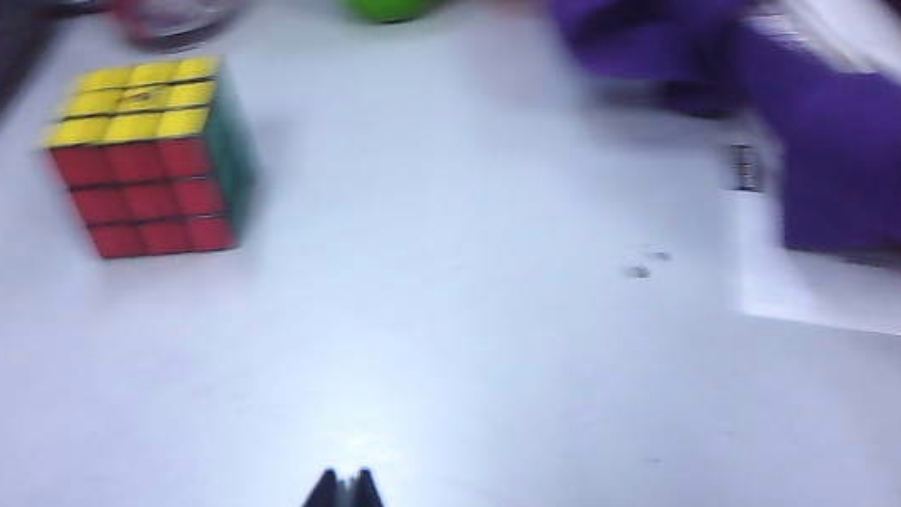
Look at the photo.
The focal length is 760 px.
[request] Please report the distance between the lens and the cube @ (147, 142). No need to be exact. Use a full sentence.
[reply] Measured from the camera, the cube @ (147, 142) is 277 mm away.
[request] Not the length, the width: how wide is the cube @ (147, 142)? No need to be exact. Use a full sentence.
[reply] Measured across, the cube @ (147, 142) comes to 78 mm.
